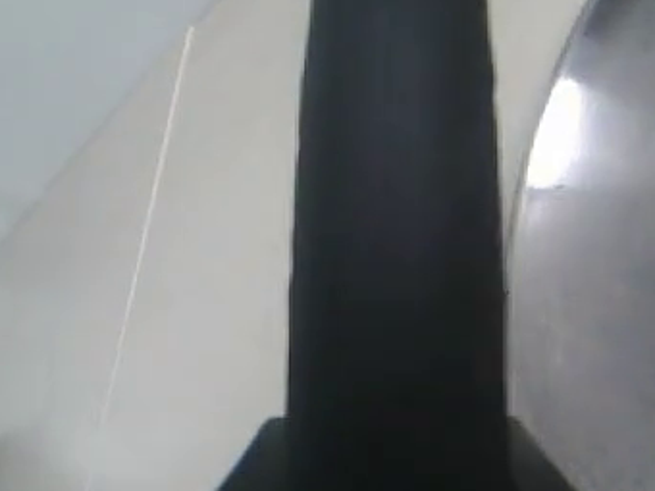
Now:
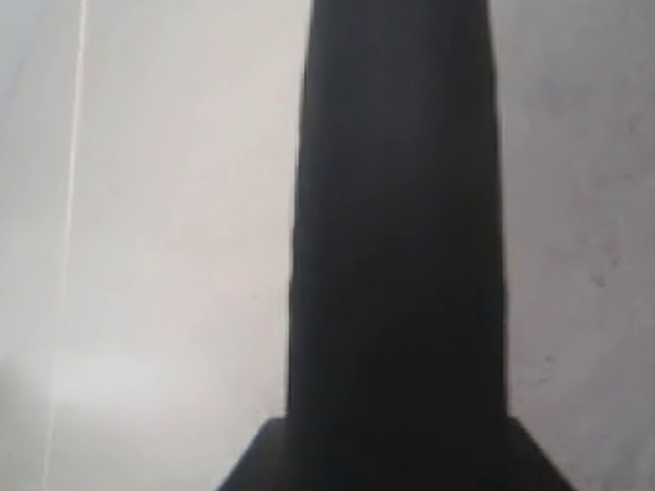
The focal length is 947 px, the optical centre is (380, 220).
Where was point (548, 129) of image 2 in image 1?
[646, 305]
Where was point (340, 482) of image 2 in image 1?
on the gripper
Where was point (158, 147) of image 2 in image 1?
[243, 250]
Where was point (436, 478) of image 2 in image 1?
on the gripper
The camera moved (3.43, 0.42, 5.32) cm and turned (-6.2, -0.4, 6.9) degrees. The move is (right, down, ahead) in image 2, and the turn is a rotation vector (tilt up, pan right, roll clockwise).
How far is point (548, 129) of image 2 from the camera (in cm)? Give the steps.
In image 1: (646, 305)
Lens distortion: small
With the camera's turn undone = (646, 305) rotated by (6.2, 0.4, -6.9) degrees = (655, 170)
Disparity in x = 655 - 548 = 107 px
Pixels from centre = 655 - 380 = 275 px
Depth = (focal length × move right - pixels from centre × move ahead) / disparity = (947 × 3.43 - 275 × 5.32) / 107 = (3248.21 - 1463) / 107 = 1785.21 / 107 = 16.7 cm
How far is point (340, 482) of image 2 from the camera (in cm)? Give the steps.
In image 1: it moves with the camera, so can't triangulate
Depth ≈ 8.1 cm
